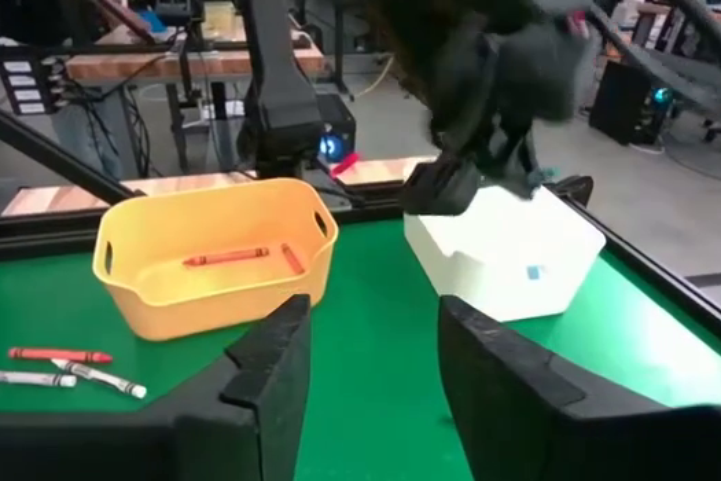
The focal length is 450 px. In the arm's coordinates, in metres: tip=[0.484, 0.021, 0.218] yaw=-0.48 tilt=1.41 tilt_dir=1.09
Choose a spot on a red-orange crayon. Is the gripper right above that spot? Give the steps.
Red-orange crayon: pixel (83, 356)
Spot straight below the gripper: below the image
Error right in the image ≈ -0.227 m
Error up in the image ≈ 0.186 m
Image right, in the arm's axes = (cos(yaw), sin(yaw)) = (cos(-0.48), sin(-0.48)) = (0.887, -0.462)
Image up, in the arm's axes = (-sin(yaw), cos(yaw)) = (0.462, 0.887)
Move = error right × image right + error up × image up = -0.227 × (0.887, -0.462) + 0.186 × (0.462, 0.887) = (-0.115, 0.270) m
New position = tip + move = (0.484, 0.021) + (-0.115, 0.270) = (0.369, 0.291) m
Length of the move = √((-0.115)² + 0.270²) = 0.293 m
Lined up (within 0.02 m)? 0.293 ≥ 0.02, so no
